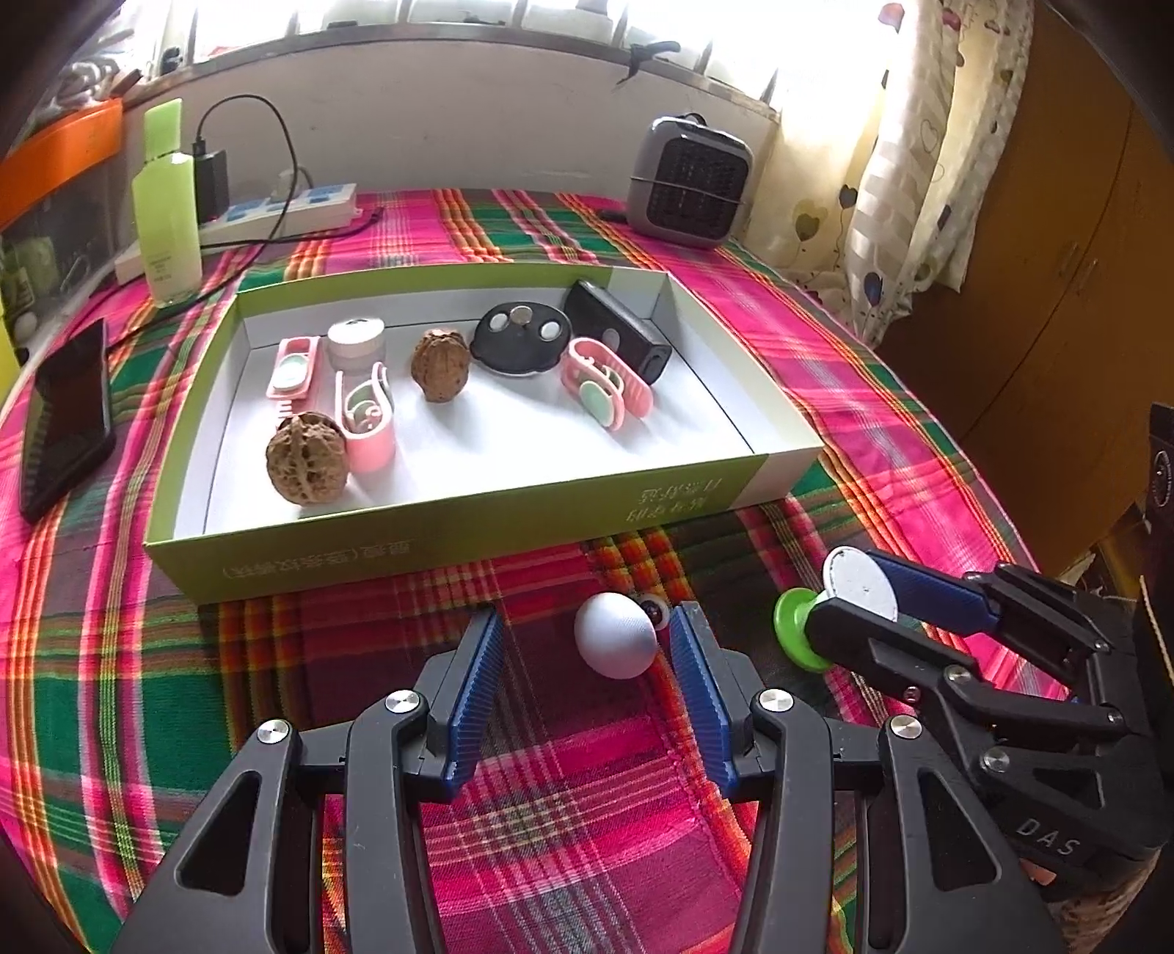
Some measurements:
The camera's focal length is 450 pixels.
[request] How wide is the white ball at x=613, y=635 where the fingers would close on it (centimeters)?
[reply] 2.1 centimeters
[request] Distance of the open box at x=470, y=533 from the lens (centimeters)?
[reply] 12.7 centimeters
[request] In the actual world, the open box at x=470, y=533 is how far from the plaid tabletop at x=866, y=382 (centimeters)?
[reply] 33.8 centimeters
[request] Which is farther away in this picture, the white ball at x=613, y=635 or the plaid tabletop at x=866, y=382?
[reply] The plaid tabletop
